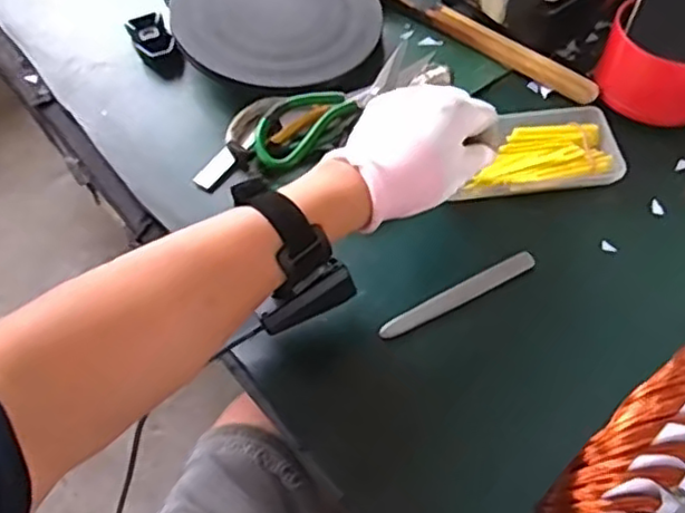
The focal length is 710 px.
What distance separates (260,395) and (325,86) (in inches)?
11.26

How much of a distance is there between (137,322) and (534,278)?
299 mm

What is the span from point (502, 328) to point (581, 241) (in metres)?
0.107

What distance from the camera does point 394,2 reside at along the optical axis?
705 millimetres

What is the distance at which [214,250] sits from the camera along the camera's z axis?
16.29 inches

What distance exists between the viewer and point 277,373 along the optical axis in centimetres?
51.4

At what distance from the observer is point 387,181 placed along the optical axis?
468 mm

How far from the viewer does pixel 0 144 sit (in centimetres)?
170.1

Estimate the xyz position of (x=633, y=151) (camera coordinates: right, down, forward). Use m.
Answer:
(0.252, -0.091, 0.604)

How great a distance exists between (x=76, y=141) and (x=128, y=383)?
327mm

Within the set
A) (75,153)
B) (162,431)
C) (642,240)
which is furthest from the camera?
(162,431)

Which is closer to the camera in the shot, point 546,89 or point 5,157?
point 546,89

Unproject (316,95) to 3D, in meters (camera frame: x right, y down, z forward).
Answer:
(-0.023, -0.142, 0.623)

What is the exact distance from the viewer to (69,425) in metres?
0.372

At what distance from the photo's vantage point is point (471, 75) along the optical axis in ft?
2.158

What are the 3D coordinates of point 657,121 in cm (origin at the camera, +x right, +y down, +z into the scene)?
(27.9, -12.0, 61.5)

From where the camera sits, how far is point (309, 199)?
46.0cm

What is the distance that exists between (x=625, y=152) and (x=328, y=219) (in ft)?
0.974

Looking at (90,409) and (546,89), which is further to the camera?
(546,89)

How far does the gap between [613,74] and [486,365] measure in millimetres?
301

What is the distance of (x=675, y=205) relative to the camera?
0.566m

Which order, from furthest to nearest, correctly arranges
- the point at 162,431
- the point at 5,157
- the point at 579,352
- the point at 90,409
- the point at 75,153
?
the point at 5,157
the point at 162,431
the point at 75,153
the point at 579,352
the point at 90,409

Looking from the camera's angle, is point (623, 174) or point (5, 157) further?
point (5, 157)
